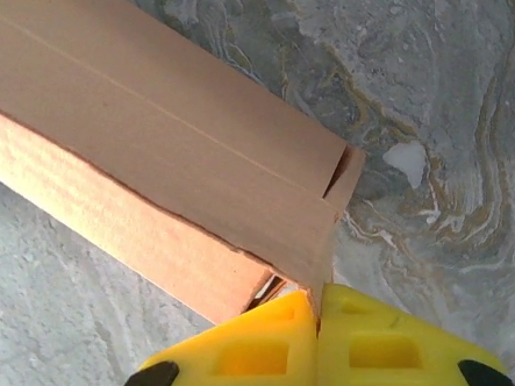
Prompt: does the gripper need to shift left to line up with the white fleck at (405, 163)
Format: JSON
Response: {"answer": false}

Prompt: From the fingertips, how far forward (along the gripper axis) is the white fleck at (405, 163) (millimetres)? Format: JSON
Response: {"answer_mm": 118}

